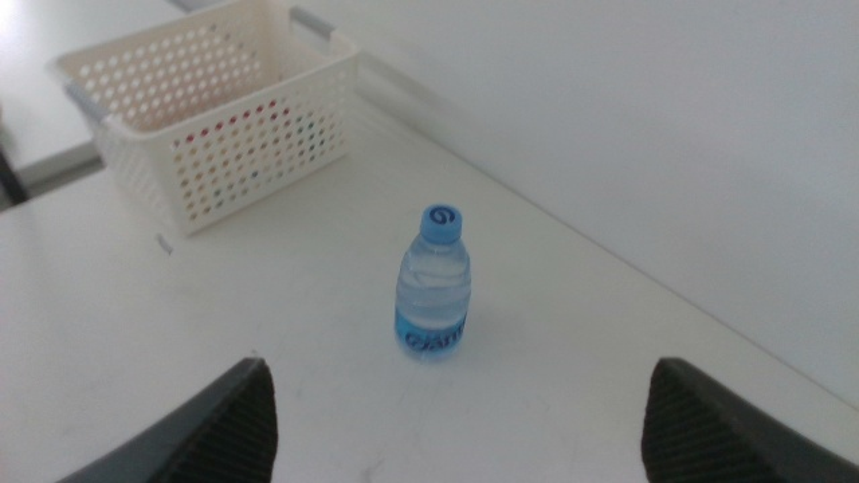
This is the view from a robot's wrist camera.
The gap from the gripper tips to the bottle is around 14 inches.
